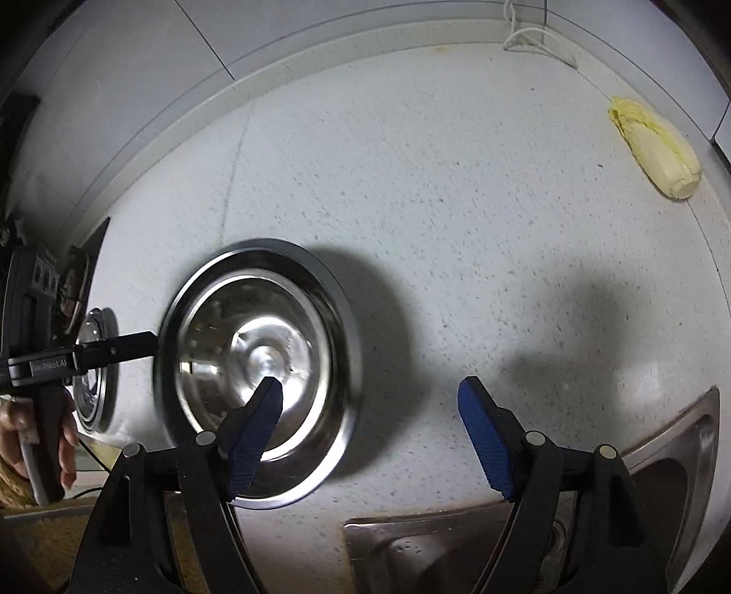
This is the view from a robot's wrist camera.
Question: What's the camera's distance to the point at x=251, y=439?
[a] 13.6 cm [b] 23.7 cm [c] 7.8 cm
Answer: c

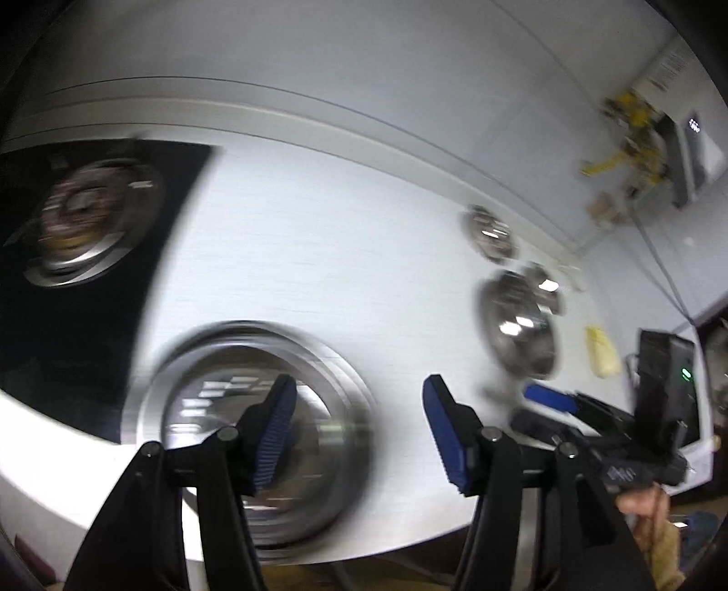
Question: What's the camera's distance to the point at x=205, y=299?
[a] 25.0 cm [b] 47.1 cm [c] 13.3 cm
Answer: a

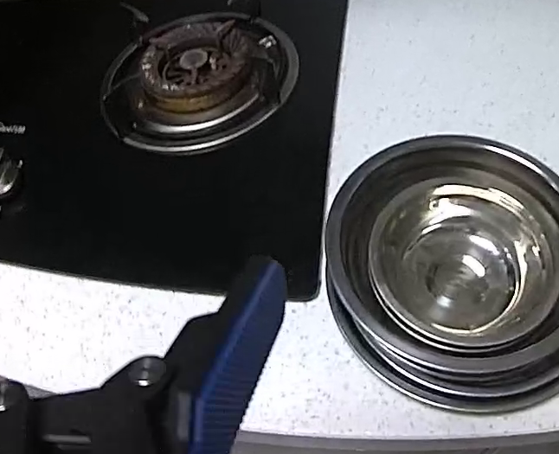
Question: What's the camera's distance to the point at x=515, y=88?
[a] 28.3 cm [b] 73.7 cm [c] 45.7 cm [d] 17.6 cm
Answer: c

